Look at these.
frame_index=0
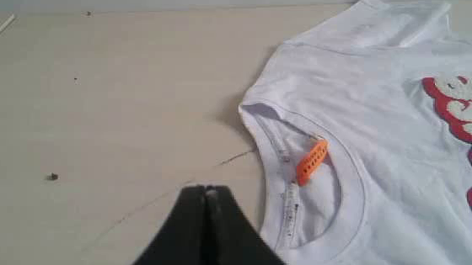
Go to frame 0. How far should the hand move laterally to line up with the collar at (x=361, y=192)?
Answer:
That's 5.0 in to the right.
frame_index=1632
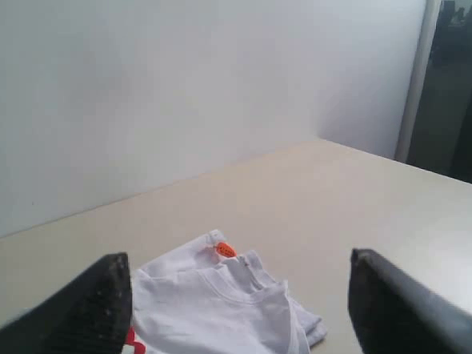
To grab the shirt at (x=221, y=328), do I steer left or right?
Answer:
Easy: left.
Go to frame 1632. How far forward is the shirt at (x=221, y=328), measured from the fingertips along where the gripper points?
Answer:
The shirt at (x=221, y=328): 10.1 in.
